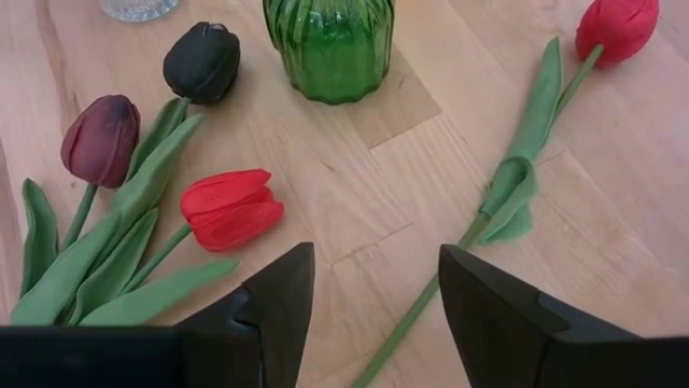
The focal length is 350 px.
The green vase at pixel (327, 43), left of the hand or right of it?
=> Left.
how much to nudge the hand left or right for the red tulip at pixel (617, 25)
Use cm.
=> Right: 12.7cm.
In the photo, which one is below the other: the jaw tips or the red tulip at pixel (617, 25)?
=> The jaw tips.
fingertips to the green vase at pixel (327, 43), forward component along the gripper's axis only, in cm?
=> ~7.8cm.
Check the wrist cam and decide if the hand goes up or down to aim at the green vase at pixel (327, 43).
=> Up.
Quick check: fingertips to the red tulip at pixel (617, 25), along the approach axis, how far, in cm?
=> ~9.9cm.
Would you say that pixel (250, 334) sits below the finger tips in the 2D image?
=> Yes.
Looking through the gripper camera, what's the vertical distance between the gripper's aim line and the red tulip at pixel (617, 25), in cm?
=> Up: 7.5cm.
